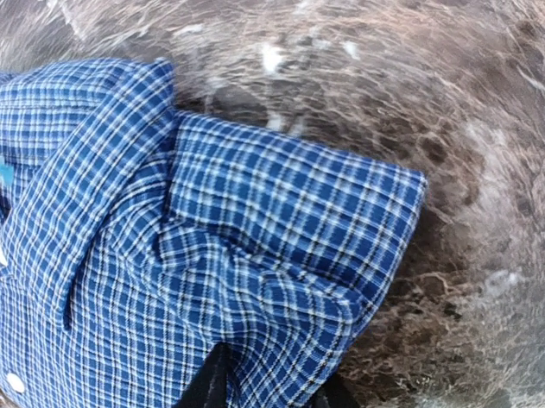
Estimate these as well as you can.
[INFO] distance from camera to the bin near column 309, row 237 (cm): not visible
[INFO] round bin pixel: not in the image
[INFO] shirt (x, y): column 256, row 222
